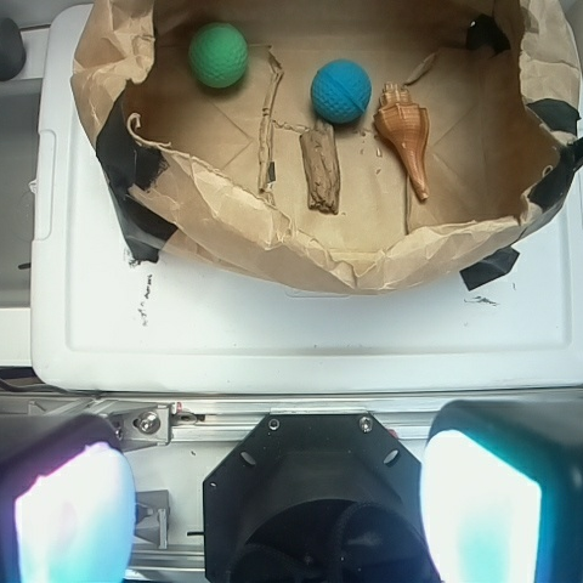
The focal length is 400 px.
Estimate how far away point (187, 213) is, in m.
0.18
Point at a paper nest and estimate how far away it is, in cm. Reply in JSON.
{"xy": [296, 243], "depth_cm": 16.8}
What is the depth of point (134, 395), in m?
0.28
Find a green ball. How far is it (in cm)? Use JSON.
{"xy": [219, 56], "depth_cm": 25.8}
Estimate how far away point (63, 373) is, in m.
0.28
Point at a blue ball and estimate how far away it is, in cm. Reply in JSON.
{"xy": [341, 91], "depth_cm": 25.8}
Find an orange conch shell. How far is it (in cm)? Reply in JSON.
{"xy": [403, 131], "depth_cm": 26.6}
